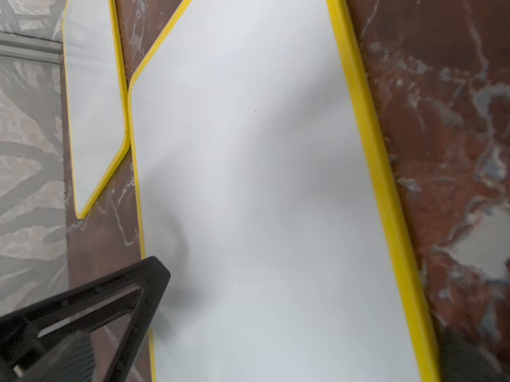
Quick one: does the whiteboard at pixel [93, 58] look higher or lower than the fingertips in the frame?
higher
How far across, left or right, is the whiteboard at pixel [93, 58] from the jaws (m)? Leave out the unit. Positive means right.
-0.188
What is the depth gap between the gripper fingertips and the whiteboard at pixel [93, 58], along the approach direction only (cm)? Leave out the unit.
32.3
